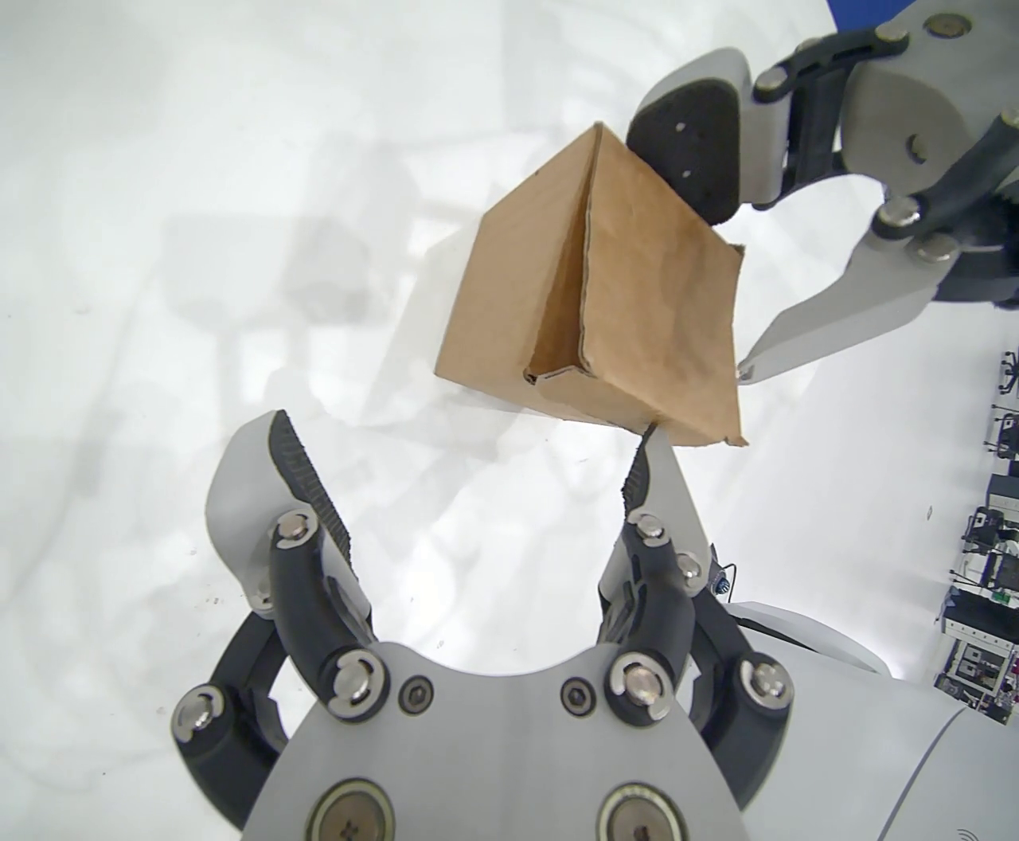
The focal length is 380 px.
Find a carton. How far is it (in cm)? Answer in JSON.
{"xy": [622, 295], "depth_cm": 10.5}
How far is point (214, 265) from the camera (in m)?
0.134
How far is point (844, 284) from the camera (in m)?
0.097
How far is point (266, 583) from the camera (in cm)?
7.7
